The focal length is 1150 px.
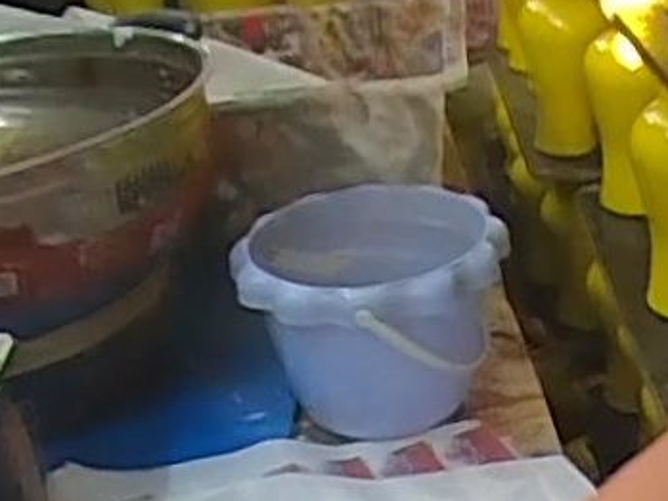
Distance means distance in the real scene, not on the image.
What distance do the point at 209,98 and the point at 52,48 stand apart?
137 millimetres

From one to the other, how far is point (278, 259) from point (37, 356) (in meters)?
0.16

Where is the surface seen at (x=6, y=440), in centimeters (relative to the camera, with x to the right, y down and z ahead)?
(-15.5, 9.0, 54.7)

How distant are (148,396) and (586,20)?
2.542ft

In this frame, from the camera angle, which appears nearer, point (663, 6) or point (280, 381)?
point (280, 381)

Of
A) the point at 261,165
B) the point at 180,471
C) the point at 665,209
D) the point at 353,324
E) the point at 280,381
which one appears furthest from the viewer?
the point at 261,165

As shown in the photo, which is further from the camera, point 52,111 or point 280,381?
point 52,111

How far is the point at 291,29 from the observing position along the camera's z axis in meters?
1.42

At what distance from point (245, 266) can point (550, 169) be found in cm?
74.8

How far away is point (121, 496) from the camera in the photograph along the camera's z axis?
67.5cm

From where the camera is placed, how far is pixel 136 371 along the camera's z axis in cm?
80.4

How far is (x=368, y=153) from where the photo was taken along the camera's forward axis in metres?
0.98

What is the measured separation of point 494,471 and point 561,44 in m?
0.80

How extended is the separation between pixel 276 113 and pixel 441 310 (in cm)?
38.3

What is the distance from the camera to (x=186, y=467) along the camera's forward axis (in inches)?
27.29

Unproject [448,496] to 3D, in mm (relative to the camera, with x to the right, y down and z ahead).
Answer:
(64, 137, 633)

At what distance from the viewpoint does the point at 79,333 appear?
73.2 centimetres

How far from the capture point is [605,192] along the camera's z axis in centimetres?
123.7

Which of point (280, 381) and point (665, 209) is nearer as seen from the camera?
point (280, 381)

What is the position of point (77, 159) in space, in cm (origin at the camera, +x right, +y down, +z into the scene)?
(-13.8, -4.9, 62.6)

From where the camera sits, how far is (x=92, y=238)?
2.156 ft

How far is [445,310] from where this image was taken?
2.127ft

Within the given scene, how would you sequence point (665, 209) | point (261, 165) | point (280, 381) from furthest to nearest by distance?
point (261, 165) → point (665, 209) → point (280, 381)
